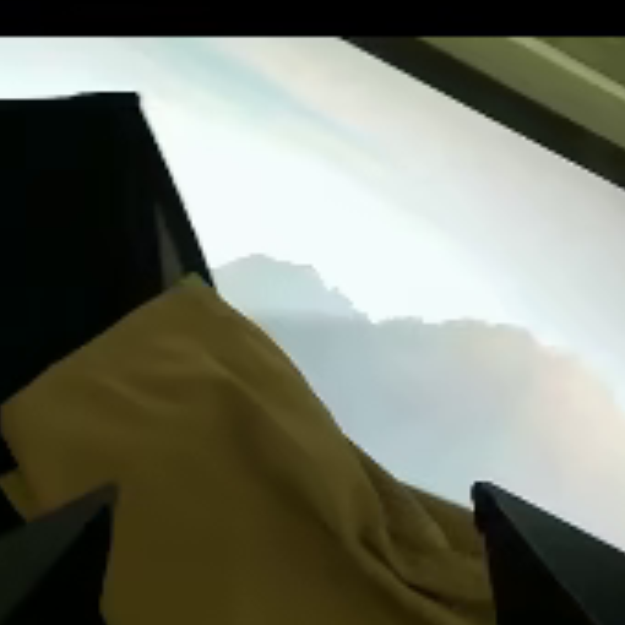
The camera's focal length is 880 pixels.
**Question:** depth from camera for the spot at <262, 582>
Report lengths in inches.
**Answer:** Roughly 17.5 inches

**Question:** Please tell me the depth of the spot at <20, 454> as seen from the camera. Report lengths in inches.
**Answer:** Roughly 17.2 inches

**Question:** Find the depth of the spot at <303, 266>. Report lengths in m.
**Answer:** Roughly 0.600 meters

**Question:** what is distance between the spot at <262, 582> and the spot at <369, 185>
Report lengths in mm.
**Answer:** Roughly 317 millimeters

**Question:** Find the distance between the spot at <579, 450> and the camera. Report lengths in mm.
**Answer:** Roughly 598 millimeters

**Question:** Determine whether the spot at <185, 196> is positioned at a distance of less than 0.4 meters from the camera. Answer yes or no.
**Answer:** No

